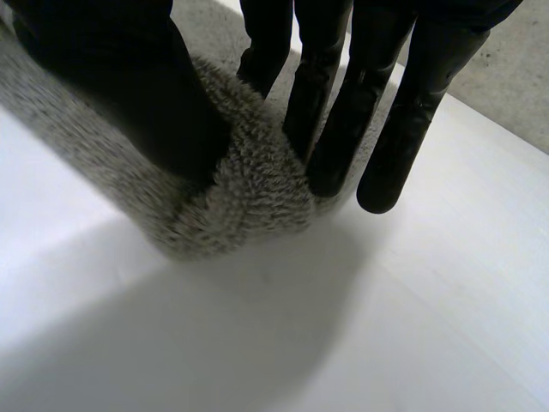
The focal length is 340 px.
**Depth estimate for the point at column 501, row 83, please. Roughly is fine. Say it as you would aloud.**
twenty-two inches

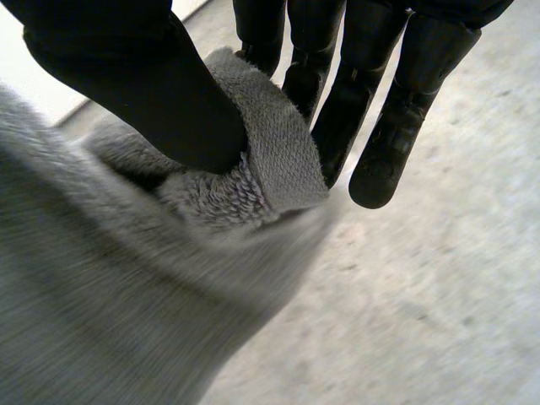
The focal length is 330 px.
**Depth estimate for the point at column 499, row 196, please. Roughly is fine. Say it as you would aloud.**
twenty-three inches

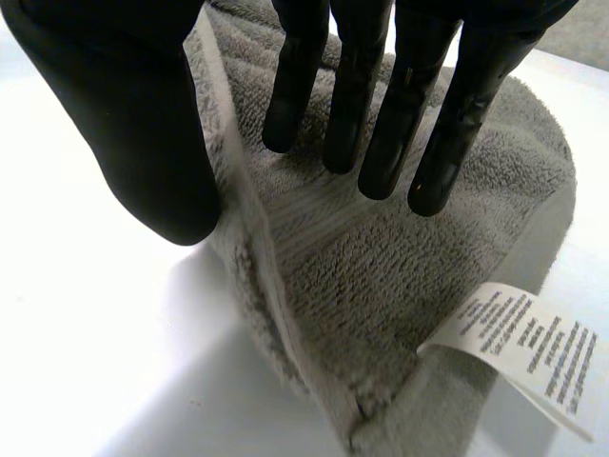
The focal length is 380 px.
**Depth estimate for the point at column 593, row 61, please. Roughly is fine. Say it as you would aloud.**
twenty-two inches

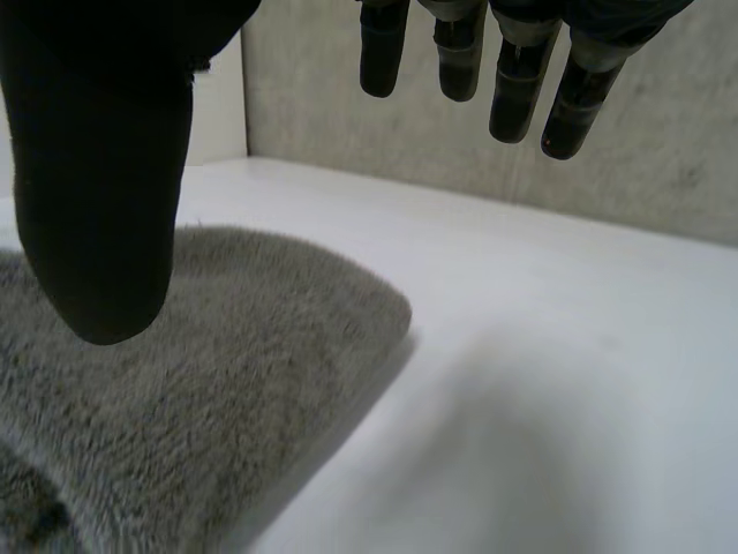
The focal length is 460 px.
**Depth estimate for the point at column 321, row 73, please. Roughly is fine. Say it as you would aloud.**
thirty-two inches

